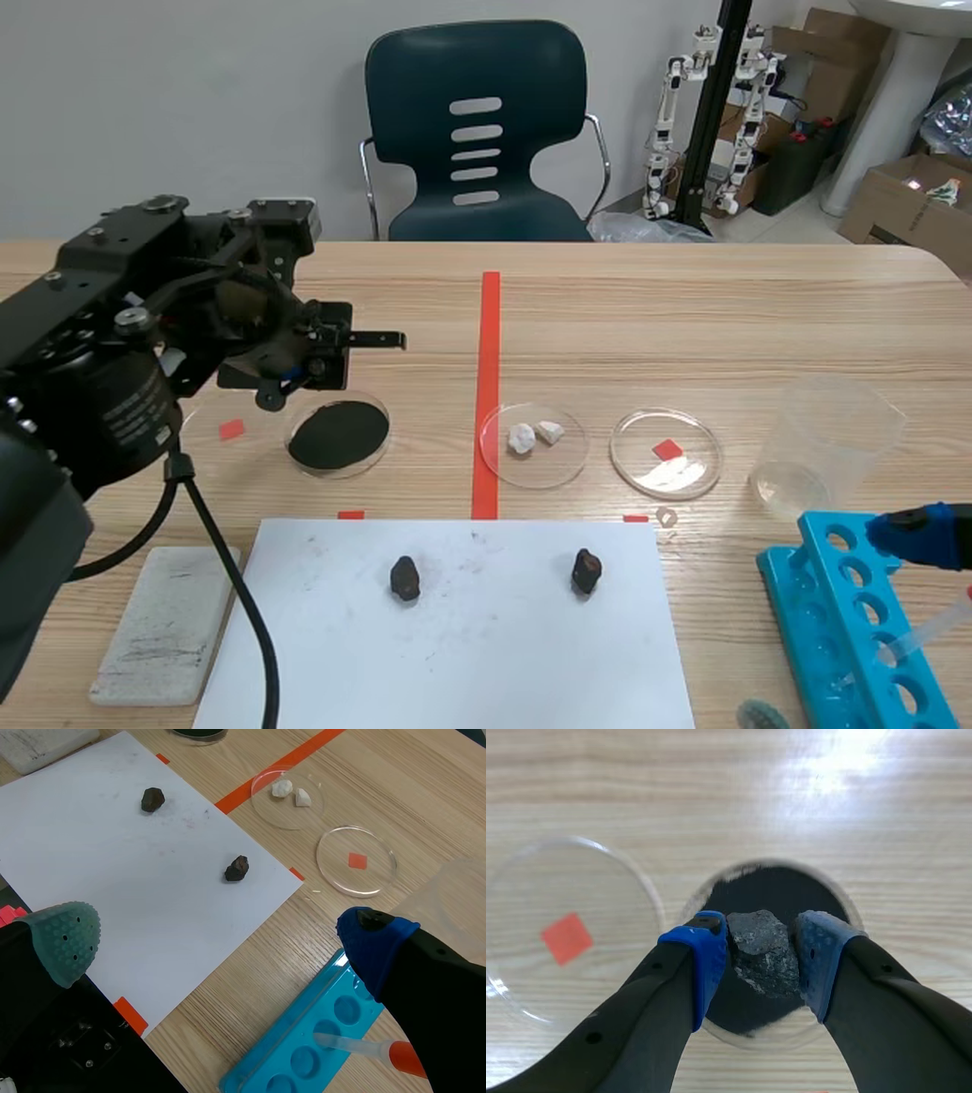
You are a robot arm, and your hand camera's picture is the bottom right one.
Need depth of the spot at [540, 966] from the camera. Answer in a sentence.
The estimated depth of the spot at [540, 966] from the camera is 18.1 centimetres.
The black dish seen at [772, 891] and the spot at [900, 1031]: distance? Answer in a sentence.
The straight-line distance between the black dish seen at [772, 891] and the spot at [900, 1031] is 10.0 centimetres.
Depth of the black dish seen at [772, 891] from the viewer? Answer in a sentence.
The depth of the black dish seen at [772, 891] is 17.8 centimetres.
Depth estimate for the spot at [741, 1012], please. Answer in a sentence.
Measured from the camera, the spot at [741, 1012] is 17.9 centimetres away.
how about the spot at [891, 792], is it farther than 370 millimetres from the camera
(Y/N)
N
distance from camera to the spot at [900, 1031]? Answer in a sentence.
The distance between the lens and the spot at [900, 1031] is 8.9 centimetres.
